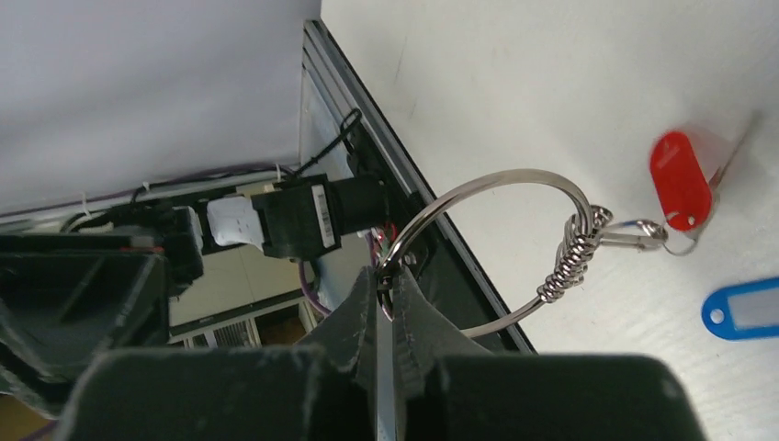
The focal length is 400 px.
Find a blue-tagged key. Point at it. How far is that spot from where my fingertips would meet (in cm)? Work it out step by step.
Where the fingertips would meet: at (386, 271), depth ≈ 14.9 cm
Blue-tagged key: at (739, 312), depth ≈ 16.8 cm
Ahead = object depth − fingertip depth = 16.8 − 14.9 = 1.9 cm
Right of the fingertips ≈ 15.1 cm
Down from the fingertips ≈ 2.0 cm
Straight-line distance = √(ahead² + right² + down²) = √(1.9² + 15.1² + 2.0²) = 15.3 cm
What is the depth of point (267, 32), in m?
0.57
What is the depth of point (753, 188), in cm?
15.6
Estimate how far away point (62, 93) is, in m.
0.51
